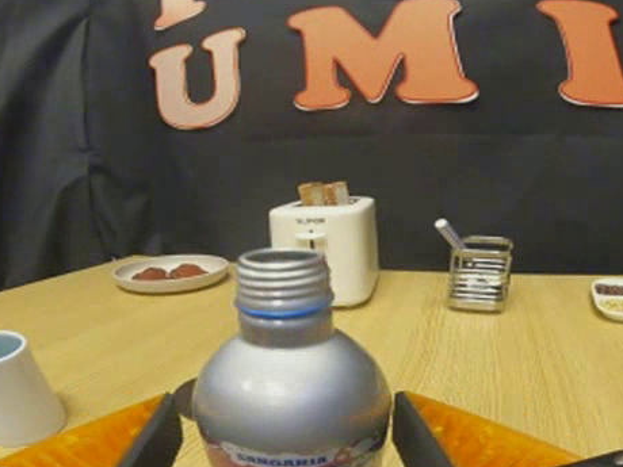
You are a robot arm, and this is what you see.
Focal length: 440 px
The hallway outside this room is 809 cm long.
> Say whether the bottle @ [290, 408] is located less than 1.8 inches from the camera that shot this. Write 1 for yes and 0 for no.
0
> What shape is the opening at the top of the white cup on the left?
Round
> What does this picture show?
A gripper with orange fingers is at a silver, capless bottle on a wooden table, with a white toaster, a plate of food, a cup and a wire basket around it and a black backdrop with orange letters behind.
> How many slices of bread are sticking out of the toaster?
There are two slices of bread.
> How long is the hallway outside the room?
809 cm
